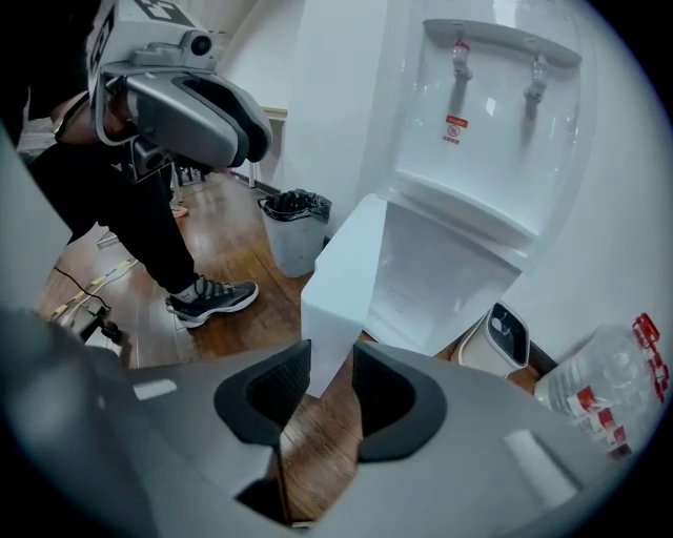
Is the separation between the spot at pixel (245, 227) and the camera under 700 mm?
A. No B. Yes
A.
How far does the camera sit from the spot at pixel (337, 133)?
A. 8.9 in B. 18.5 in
B.
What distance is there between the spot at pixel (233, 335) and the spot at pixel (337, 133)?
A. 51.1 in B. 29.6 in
B.
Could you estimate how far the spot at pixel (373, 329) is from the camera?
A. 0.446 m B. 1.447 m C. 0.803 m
A.
